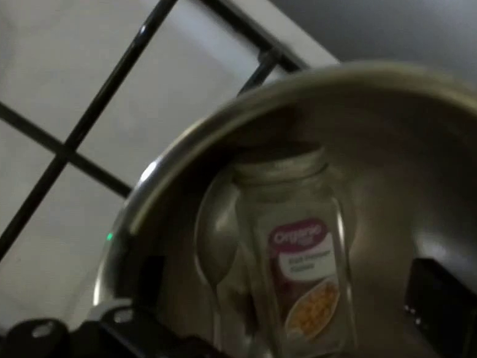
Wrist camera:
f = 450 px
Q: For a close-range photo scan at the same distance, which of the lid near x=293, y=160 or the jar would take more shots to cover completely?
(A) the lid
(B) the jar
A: (B)
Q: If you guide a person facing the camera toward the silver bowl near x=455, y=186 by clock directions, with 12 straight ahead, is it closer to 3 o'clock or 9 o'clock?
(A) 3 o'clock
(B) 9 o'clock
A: (B)
